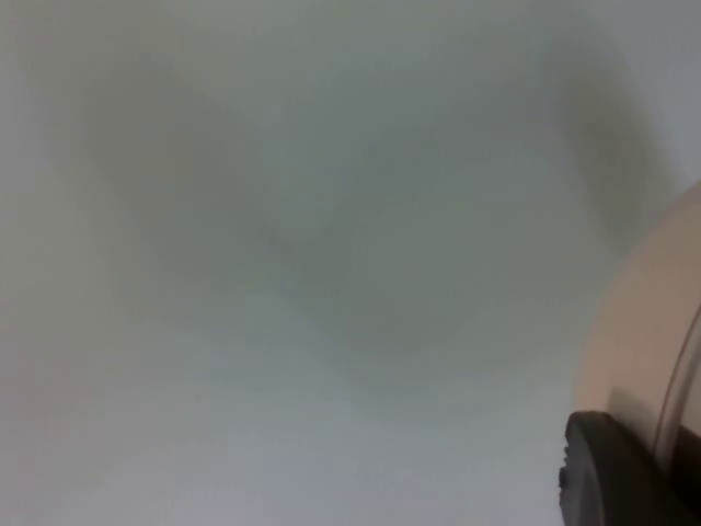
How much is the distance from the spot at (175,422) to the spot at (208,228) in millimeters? 82 millimetres
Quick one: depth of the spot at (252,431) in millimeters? 281 millimetres
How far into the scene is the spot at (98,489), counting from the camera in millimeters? 284 millimetres
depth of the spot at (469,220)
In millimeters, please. 271 millimetres
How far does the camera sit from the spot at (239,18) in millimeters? 266 millimetres
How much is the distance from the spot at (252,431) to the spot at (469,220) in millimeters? 125 millimetres
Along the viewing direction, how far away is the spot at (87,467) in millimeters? 283 millimetres
